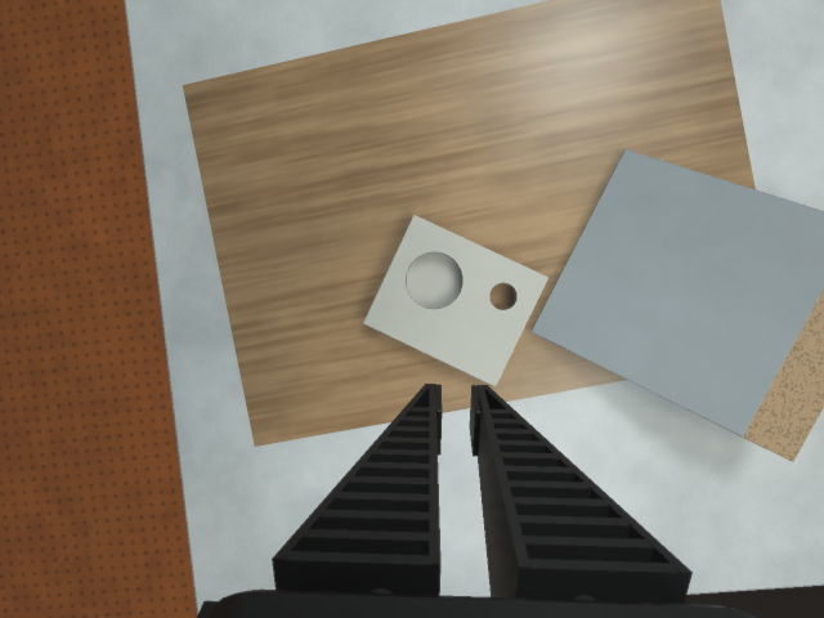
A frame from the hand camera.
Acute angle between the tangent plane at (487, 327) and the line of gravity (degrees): 90
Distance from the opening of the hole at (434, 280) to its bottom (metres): 0.011
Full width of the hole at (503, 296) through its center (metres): 0.015
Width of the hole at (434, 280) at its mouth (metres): 0.033
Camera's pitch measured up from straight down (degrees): 4
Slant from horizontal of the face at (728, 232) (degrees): 22
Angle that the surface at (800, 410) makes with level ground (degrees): 0
